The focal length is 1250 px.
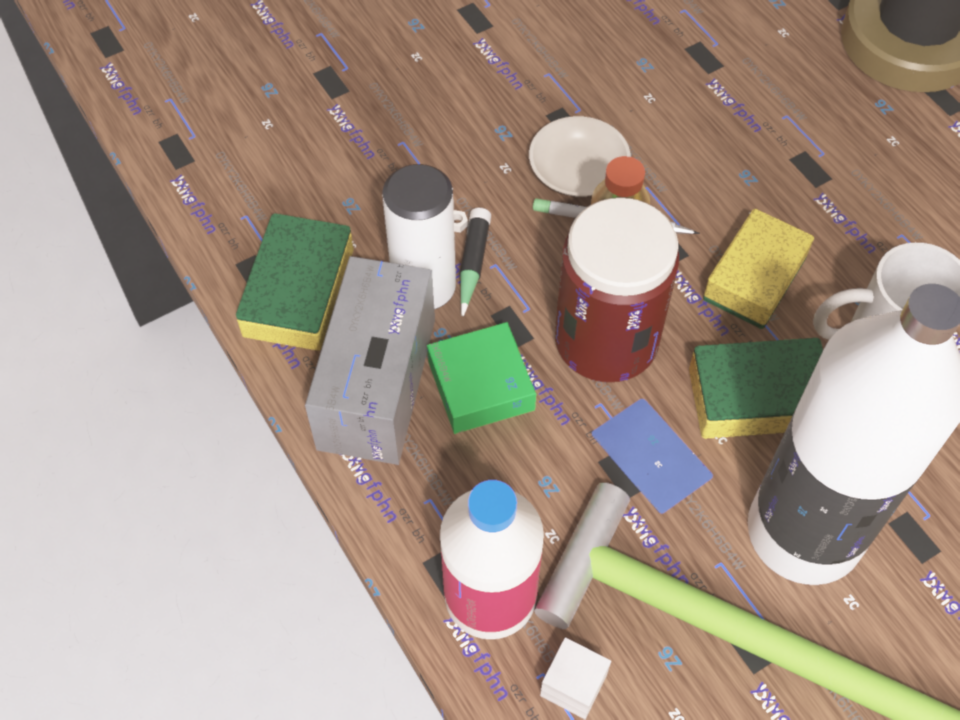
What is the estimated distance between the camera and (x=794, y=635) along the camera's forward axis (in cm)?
88.0

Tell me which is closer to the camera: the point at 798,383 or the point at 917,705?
the point at 917,705

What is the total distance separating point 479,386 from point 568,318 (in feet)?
0.29

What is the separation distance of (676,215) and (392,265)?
273 millimetres

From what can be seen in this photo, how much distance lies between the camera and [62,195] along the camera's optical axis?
2.10 metres

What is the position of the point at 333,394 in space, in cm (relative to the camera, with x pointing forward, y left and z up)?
(91.4, 10.7, -2.5)

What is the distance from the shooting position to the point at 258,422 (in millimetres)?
1884

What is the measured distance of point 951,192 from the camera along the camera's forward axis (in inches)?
43.45

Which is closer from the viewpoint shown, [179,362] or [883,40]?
[883,40]

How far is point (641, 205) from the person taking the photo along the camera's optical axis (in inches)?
36.22

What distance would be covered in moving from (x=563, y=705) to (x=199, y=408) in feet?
3.76

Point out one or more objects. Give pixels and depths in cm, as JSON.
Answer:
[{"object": "bowl", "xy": [575, 154], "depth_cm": 112.0}]

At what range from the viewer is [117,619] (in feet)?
5.67

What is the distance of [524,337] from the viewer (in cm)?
102.8

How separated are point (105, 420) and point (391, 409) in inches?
43.31

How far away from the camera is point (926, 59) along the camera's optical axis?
1.14 metres

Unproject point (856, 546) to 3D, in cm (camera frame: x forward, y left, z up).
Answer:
(86.2, -26.0, -12.9)

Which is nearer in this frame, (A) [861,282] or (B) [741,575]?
(B) [741,575]
